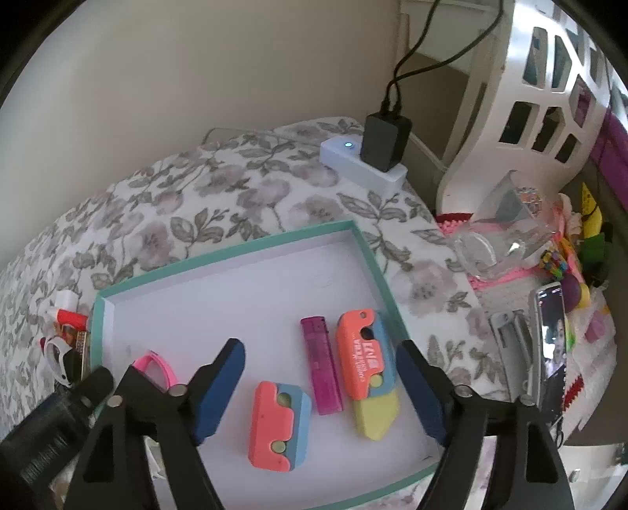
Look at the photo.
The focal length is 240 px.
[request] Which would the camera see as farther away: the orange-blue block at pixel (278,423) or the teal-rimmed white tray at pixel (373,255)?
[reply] The teal-rimmed white tray
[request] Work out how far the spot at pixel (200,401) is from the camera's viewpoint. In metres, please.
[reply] 0.063 metres
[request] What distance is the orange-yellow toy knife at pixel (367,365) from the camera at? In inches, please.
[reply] 6.6 inches
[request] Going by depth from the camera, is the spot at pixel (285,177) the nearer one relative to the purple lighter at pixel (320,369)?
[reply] No
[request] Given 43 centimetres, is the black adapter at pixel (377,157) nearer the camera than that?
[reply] Yes
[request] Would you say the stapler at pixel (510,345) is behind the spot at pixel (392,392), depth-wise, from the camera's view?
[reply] Yes
